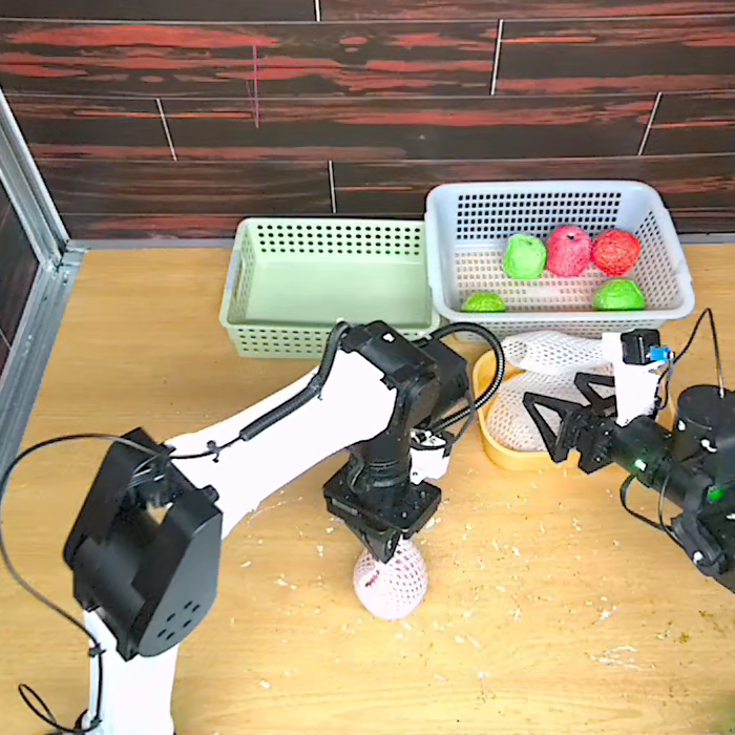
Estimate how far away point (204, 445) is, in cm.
51.2
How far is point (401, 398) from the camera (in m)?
0.616
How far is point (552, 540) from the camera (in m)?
0.920
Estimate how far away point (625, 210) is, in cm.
117.4
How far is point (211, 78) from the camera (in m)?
1.010
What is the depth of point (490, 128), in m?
1.082
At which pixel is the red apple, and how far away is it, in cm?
(614, 253), 112.4 cm
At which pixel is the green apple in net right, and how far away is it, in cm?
(525, 257), 112.9 cm
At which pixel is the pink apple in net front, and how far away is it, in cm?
(569, 250), 112.1 cm
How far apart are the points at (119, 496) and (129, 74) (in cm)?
69.4
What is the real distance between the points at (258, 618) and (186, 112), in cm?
66.4
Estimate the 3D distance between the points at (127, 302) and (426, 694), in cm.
70.6
